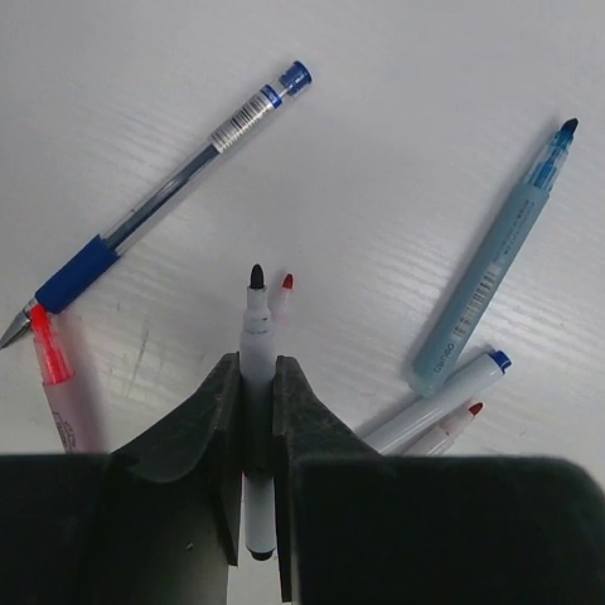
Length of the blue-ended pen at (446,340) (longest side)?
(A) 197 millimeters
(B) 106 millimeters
(B) 106 millimeters
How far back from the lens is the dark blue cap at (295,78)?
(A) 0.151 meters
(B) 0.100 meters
(A) 0.151 meters
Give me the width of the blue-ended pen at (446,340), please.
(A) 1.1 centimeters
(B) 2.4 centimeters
(A) 1.1 centimeters
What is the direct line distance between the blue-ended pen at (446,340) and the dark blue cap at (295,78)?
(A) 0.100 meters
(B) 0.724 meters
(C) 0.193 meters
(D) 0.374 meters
(A) 0.100 meters
